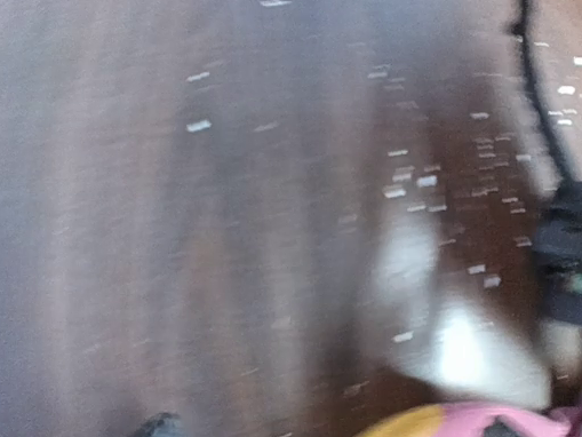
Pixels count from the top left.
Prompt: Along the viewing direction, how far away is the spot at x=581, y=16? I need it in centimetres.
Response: 18.2 centimetres

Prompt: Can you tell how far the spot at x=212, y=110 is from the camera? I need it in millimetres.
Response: 141 millimetres

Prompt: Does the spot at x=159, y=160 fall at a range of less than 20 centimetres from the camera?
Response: yep

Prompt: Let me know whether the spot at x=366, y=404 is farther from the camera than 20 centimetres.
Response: nope

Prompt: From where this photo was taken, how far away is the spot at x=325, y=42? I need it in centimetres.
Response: 15.1 centimetres

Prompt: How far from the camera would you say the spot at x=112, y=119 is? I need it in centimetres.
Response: 13.6 centimetres

